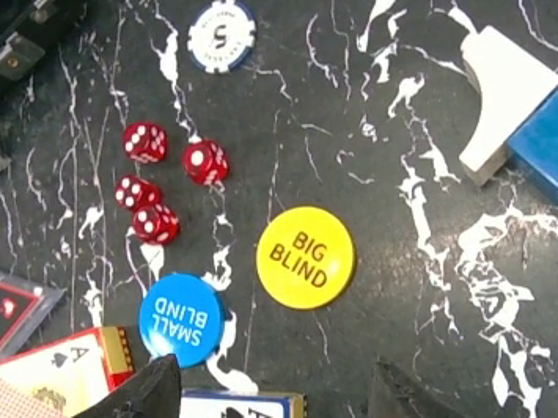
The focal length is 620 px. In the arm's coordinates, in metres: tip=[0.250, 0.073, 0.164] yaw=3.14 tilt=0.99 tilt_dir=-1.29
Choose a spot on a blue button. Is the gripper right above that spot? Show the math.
Blue button: at (179, 318)
Spot straight below the gripper: (399, 354)
Error right in the image ≈ -0.115 m
Error up in the image ≈ 0.018 m
Image right, in the arm's axes = (cos(yaw), sin(yaw)) = (cos(3.14), sin(3.14)) = (-1.000, 0.002)
Image up, in the arm's axes = (-sin(yaw), cos(yaw)) = (-0.002, -1.000)
Move = error right · image right + error up · image up = -0.115 · (-1.000, 0.002) + 0.018 · (-0.002, -1.000) = (0.115, -0.018) m
Target = tip + move = (0.250, 0.073) + (0.115, -0.018) = (0.365, 0.055) m
Length of the move = √(0.115² + (-0.018)²) = 0.116 m
Lined up (within 0.02 m)? 0.116 ≥ 0.02, so no
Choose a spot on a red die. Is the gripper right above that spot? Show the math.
Red die: at (145, 143)
Spot straight below the gripper: (399, 354)
Error right in the image ≈ -0.130 m
Error up in the image ≈ 0.111 m
Image right, in the arm's axes = (cos(yaw), sin(yaw)) = (cos(3.14), sin(3.14)) = (-1.000, 0.002)
Image up, in the arm's axes = (-sin(yaw), cos(yaw)) = (-0.002, -1.000)
Move = error right · image right + error up · image up = -0.130 · (-1.000, 0.002) + 0.111 · (-0.002, -1.000) = (0.130, -0.111) m
Target = tip + move = (0.250, 0.073) + (0.130, -0.111) = (0.380, -0.038) m
Length of the move = √(0.130² + (-0.111)²) = 0.171 m
Lined up (within 0.02 m)? 0.171 ≥ 0.02, so no
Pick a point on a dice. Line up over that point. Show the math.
Dice: at (135, 192)
Spot straight below the gripper: (399, 354)
Error right in the image ≈ -0.135 m
Error up in the image ≈ 0.085 m
Image right, in the arm's axes = (cos(yaw), sin(yaw)) = (cos(3.14), sin(3.14)) = (-1.000, 0.002)
Image up, in the arm's axes = (-sin(yaw), cos(yaw)) = (-0.002, -1.000)
Move = error right · image right + error up · image up = -0.135 · (-1.000, 0.002) + 0.085 · (-0.002, -1.000) = (0.135, -0.085) m
Target = tip + move = (0.250, 0.073) + (0.135, -0.085) = (0.385, -0.012) m
Length of the move = √(0.135² + (-0.085)²) = 0.160 m
Already lined up (within 0.02 m)? 0.160 ≥ 0.02, so no
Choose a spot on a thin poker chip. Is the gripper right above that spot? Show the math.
Thin poker chip: at (222, 33)
Spot straight below the gripper: (399, 354)
Error right in the image ≈ -0.091 m
Error up in the image ≈ 0.170 m
Image right, in the arm's axes = (cos(yaw), sin(yaw)) = (cos(3.14), sin(3.14)) = (-1.000, 0.002)
Image up, in the arm's axes = (-sin(yaw), cos(yaw)) = (-0.002, -1.000)
Move = error right · image right + error up · image up = -0.091 · (-1.000, 0.002) + 0.170 · (-0.002, -1.000) = (0.091, -0.170) m
Target = tip + move = (0.250, 0.073) + (0.091, -0.170) = (0.341, -0.097) m
Length of the move = √(0.091² + (-0.170)²) = 0.193 m
Lined up (within 0.02 m)? 0.193 ≥ 0.02, so no
